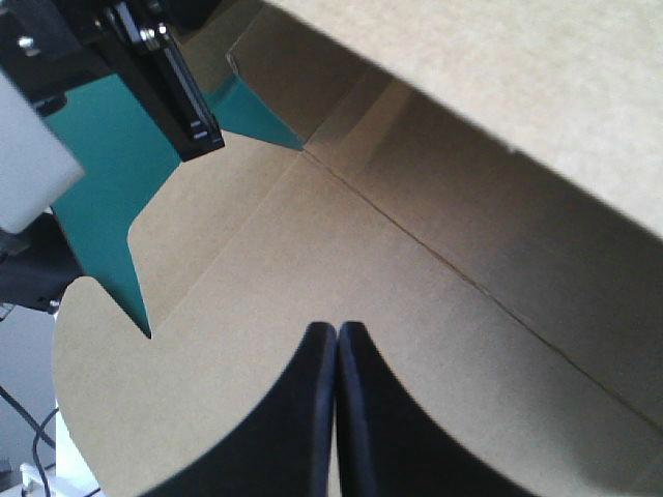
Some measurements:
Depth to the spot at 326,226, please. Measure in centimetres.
34.6 centimetres

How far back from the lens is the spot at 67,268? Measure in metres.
0.519 metres

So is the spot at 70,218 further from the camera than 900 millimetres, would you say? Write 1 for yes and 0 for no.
0

